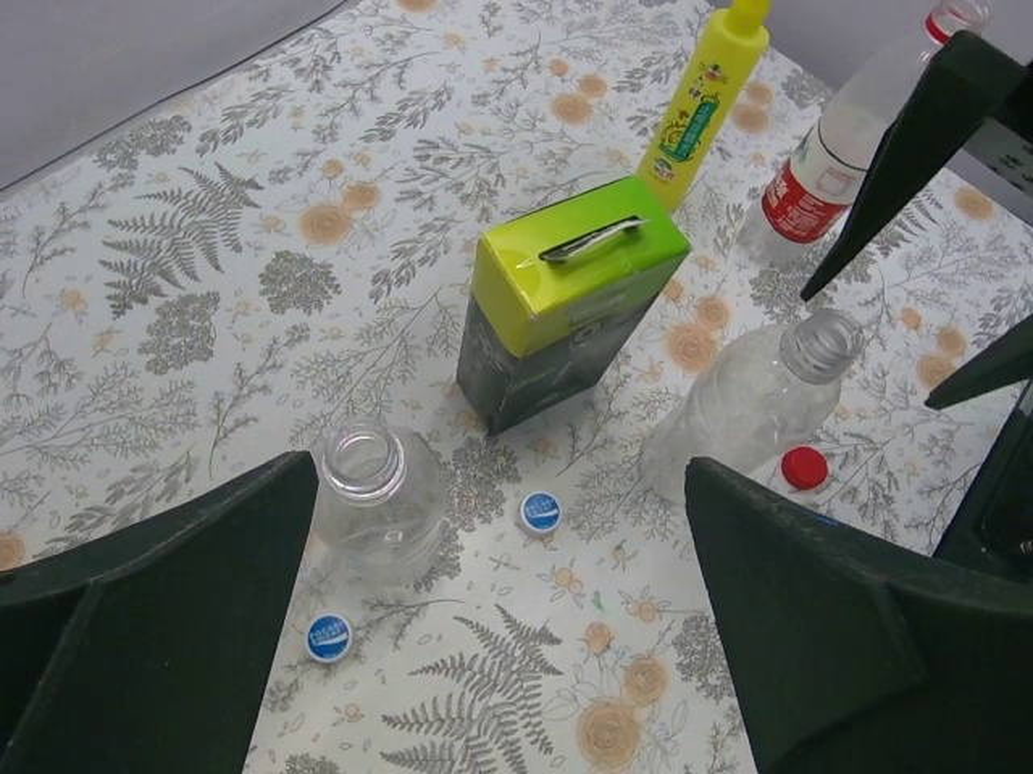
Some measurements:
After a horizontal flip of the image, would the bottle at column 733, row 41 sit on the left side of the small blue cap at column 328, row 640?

yes

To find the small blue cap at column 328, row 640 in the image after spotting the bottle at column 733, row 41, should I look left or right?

left

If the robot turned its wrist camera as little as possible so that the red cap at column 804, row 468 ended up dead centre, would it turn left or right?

right

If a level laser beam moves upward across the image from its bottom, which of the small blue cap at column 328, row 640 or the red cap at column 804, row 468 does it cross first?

the small blue cap

